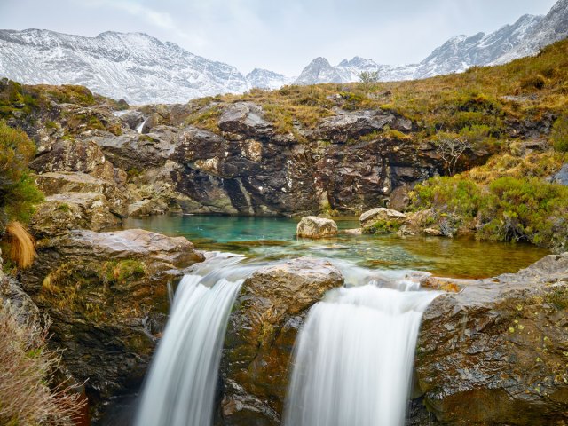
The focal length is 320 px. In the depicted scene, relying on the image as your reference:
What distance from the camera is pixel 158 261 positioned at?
25.4 ft

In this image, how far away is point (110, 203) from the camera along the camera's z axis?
20859 millimetres

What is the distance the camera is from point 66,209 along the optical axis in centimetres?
1220

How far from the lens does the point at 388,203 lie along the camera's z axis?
1003 inches

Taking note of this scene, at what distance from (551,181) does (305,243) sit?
10.7 metres

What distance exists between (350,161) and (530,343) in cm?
2247

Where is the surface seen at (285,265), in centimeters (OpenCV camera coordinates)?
(3, 115, 695)

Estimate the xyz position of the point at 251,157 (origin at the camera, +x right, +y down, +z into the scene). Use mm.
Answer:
(-2722, -4661, 26781)

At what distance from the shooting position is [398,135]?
24.6 metres

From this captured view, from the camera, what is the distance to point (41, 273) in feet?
24.7

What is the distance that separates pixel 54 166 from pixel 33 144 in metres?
21.5

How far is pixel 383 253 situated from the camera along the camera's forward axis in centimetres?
1065

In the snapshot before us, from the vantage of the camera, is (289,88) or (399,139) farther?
(289,88)

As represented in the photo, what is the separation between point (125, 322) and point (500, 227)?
44.8ft

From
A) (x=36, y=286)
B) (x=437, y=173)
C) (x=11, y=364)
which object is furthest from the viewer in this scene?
(x=437, y=173)

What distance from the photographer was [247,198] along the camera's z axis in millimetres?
28812

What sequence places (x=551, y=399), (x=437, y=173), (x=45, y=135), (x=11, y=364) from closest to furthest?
(x=11, y=364) → (x=551, y=399) → (x=437, y=173) → (x=45, y=135)

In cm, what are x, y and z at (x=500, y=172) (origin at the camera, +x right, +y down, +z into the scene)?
(1211, -226, 1786)

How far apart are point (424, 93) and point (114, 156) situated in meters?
31.2

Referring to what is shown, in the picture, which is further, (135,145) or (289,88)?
(289,88)

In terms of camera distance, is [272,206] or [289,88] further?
[289,88]

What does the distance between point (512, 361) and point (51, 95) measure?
1741 inches

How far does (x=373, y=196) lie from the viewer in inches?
1014
